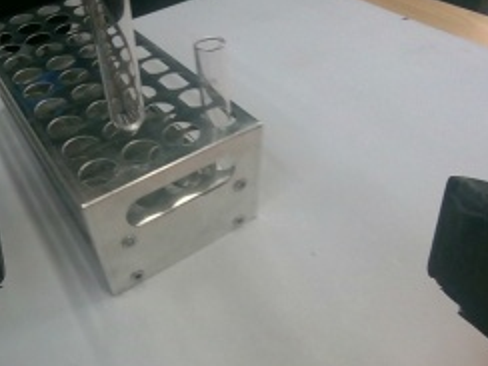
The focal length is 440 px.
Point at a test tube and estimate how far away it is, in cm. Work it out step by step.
Location: (209, 49)
Edges: (208, 37), (218, 126)
Apparent size = sqrt((218 - 208)^2 + (126 - 37)^2) = 90 px
Physical size ≈ 4.5 cm
Distance from the camera = focal length * physical size / apparent size = 440 * 4.5 / 90 = 22.0 cm
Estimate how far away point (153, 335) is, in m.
0.226
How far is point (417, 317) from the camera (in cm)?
21.9
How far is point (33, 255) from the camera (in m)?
0.272
